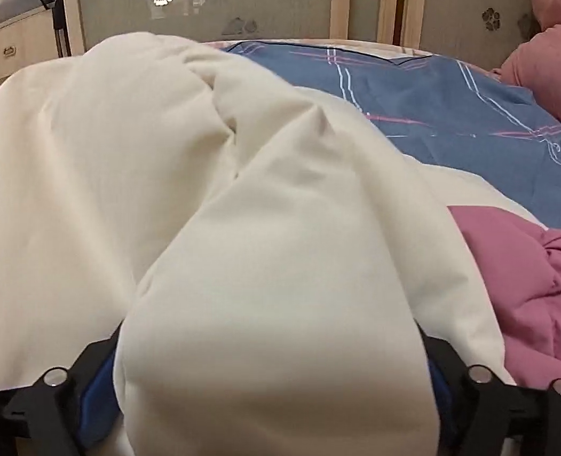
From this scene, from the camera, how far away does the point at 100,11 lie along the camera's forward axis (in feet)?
2.229

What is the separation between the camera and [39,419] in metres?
0.046

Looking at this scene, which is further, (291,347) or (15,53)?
(15,53)

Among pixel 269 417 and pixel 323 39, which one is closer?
pixel 269 417

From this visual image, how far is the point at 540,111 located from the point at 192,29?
2.842ft

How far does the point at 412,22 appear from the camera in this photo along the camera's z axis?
749 millimetres

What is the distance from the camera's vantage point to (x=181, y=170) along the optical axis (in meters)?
0.097

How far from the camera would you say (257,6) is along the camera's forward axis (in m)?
0.732

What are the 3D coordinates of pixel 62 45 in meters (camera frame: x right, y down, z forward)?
(-0.708, -0.594, 0.770)

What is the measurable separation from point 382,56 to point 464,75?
195 mm

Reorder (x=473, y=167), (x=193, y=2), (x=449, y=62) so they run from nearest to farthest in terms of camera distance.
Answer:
(x=473, y=167)
(x=449, y=62)
(x=193, y=2)

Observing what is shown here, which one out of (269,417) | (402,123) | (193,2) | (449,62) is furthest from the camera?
(193,2)

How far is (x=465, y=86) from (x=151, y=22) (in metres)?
0.807

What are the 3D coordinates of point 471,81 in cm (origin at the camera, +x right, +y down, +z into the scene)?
(39.4, -29.5, 54.1)

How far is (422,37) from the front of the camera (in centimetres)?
77.8

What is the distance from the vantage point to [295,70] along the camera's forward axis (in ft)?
1.666

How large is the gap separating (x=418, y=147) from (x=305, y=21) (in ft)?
2.143

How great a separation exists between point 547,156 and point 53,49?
1292 millimetres

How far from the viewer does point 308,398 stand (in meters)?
0.054

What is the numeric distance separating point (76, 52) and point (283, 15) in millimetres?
626

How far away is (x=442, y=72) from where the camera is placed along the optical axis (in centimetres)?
54.9

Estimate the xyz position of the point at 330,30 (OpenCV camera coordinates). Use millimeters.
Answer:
(141, -540, 775)

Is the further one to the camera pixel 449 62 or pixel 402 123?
pixel 449 62
